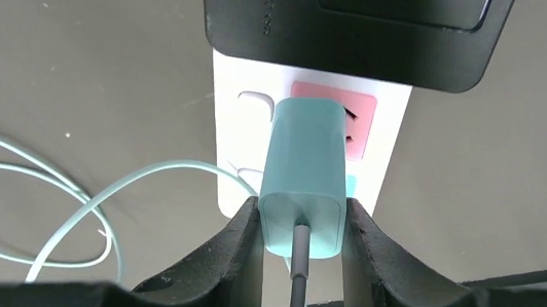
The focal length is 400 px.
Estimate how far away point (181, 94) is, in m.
0.21
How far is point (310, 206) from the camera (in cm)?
12.9
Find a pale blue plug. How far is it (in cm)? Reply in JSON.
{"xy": [303, 183], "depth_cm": 12.9}
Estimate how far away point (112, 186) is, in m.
0.26
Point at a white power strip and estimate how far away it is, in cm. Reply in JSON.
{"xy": [249, 87], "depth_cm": 17.3}
